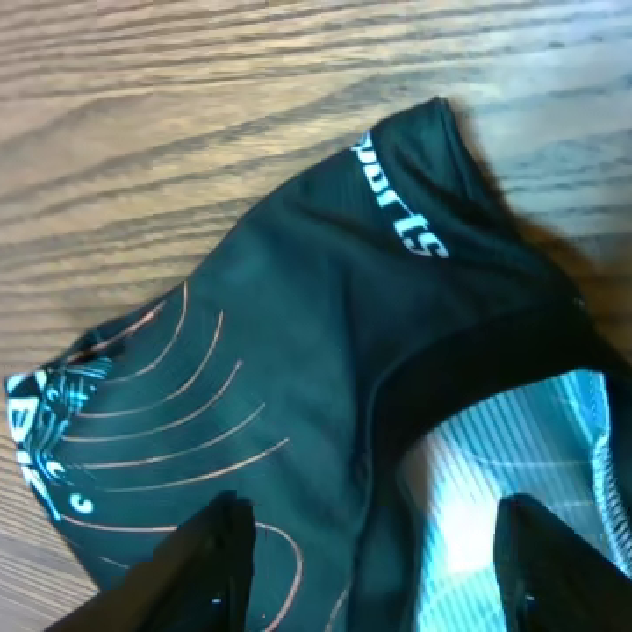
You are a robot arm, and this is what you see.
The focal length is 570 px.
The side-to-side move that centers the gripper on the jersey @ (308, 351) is 2.0 centimeters left.
